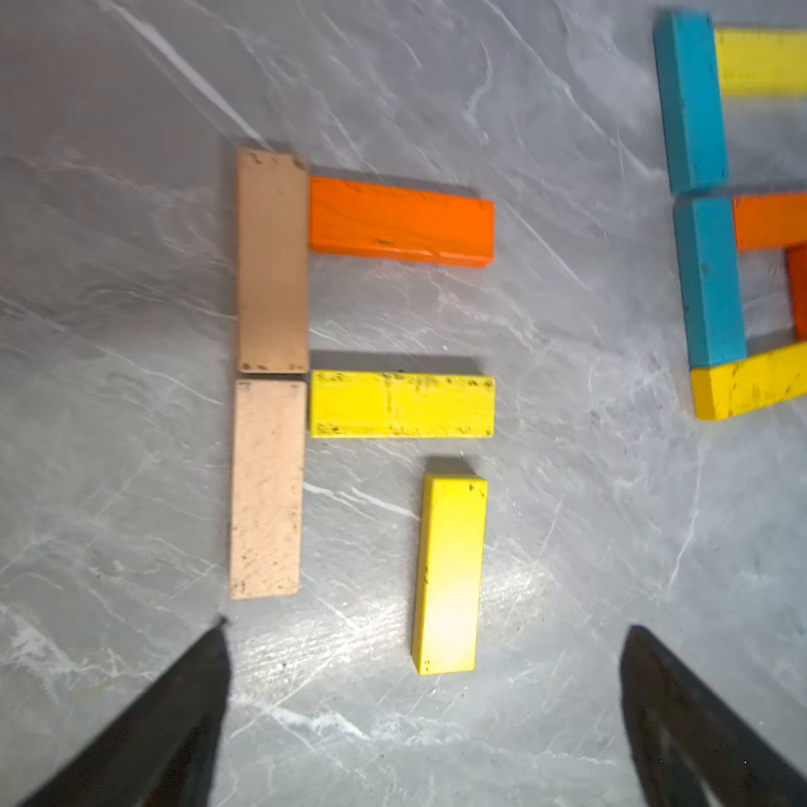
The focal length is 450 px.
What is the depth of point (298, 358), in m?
0.20
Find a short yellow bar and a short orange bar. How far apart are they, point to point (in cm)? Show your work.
Short yellow bar: pixel (401, 404), depth ≈ 21.1 cm
Short orange bar: pixel (401, 222), depth ≈ 20.9 cm
Gap in the image plane ≈ 7.9 cm
Depth gap = 21.1 - 20.9 = 0.2 cm
Straight-line distance = √(gap in the image plane² + depth gap²) = √(7.9² + 0.2²) = 7.9 cm
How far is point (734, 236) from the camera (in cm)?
26.3
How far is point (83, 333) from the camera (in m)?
0.19
